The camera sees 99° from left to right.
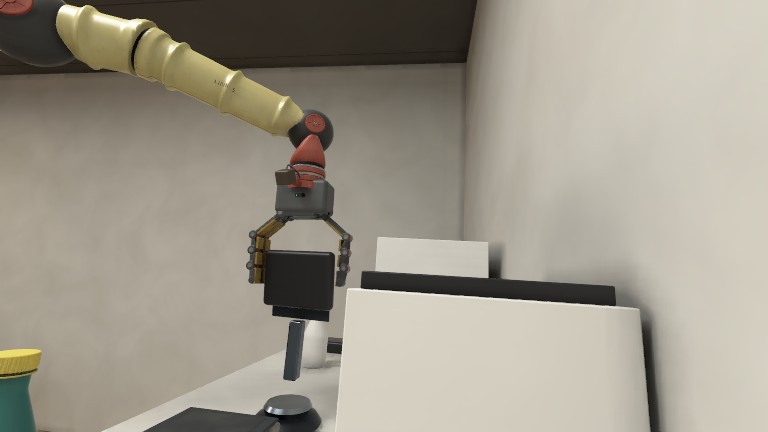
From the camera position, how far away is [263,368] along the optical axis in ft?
2.702

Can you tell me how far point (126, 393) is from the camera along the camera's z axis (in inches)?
83.45

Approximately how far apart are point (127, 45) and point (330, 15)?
5.705ft

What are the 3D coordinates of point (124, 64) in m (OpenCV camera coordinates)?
(-0.394, -0.230, 0.503)

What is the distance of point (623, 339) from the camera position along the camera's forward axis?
304mm

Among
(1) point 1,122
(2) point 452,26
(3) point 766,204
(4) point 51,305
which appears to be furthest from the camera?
(1) point 1,122

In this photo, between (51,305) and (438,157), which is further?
(51,305)

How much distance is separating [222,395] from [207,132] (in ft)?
7.481

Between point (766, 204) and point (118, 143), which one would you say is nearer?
point (766, 204)

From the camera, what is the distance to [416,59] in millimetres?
2287

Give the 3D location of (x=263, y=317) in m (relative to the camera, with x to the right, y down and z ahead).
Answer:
(-0.766, 0.645, 2.105)

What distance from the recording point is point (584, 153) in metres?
0.455

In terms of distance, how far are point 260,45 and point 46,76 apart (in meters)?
2.033

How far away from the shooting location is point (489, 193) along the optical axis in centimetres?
118.8

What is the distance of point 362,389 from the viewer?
324 mm

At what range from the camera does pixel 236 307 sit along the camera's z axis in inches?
84.32

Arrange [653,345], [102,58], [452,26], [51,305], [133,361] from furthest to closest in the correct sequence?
[51,305] → [133,361] → [452,26] → [102,58] → [653,345]

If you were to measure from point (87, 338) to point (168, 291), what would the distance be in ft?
2.084

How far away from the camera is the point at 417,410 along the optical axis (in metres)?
0.314

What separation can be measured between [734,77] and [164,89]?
3.172 meters

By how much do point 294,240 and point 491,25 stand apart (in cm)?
162.3

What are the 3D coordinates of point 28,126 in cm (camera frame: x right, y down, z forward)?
(-286.8, -72.2, 267.2)

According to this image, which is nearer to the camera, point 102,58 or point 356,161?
point 102,58
